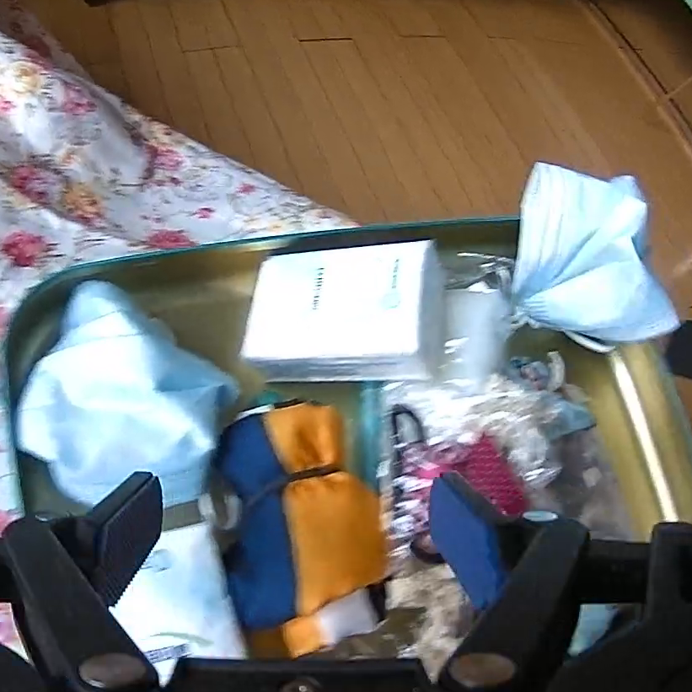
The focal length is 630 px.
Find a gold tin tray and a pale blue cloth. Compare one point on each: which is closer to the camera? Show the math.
Gold tin tray: at (199, 289), depth ≈ 27.9 cm
Pale blue cloth: at (115, 403), depth ≈ 21.4 cm
Depths: 21.4 < 27.9
Closer: pale blue cloth
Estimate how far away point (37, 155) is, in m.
0.328
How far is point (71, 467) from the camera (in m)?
0.206
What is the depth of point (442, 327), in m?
0.250
